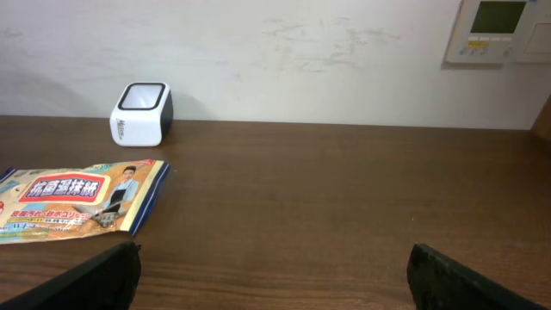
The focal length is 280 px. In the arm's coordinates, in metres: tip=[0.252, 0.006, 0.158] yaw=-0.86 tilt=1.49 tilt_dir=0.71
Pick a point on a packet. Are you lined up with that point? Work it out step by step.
Packet: pixel (62, 203)
Where the gripper would land if lowered straight down: below the image
Offset right in the image ~ -0.247 m
Offset up in the image ~ 0.190 m
Image right, in the arm's axes = (cos(yaw), sin(yaw)) = (cos(-0.86), sin(-0.86)) = (0.652, -0.758)
Image up, in the arm's axes = (-sin(yaw), cos(yaw)) = (0.758, 0.652)
Move = offset right * image right + offset up * image up = -0.247 * (0.652, -0.758) + 0.190 * (0.758, 0.652) = (-0.017, 0.311) m
New position = tip + move = (0.252, 0.006) + (-0.017, 0.311) = (0.235, 0.317) m
Distance to move = sqrt((-0.017)**2 + 0.311**2) = 0.311 m
Lined up (within 0.02 m)? 0.311 >= 0.02, so no
